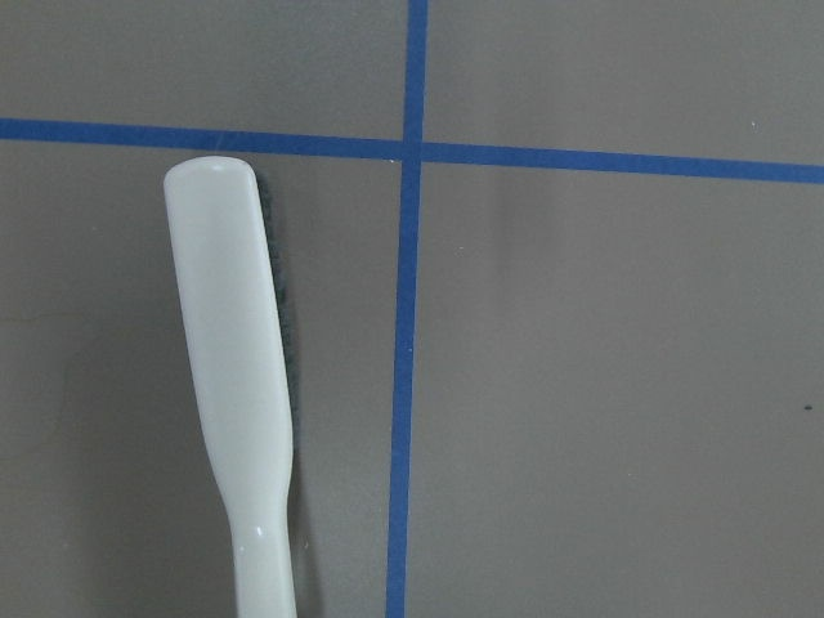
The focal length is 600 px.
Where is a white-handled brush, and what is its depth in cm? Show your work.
Location: (213, 200)
Edges: (196, 395), (287, 381)
Span in the image = √((287 − 196)² + (395 − 381)²) = 92 px
Actual span ≈ 4.3 cm
Depth = focal length × actual span ÷ span in the image = 600 × 4.3 ÷ 92 = 28.0 cm
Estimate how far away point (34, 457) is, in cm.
29.7
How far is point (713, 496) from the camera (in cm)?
33.8
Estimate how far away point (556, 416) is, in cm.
32.6
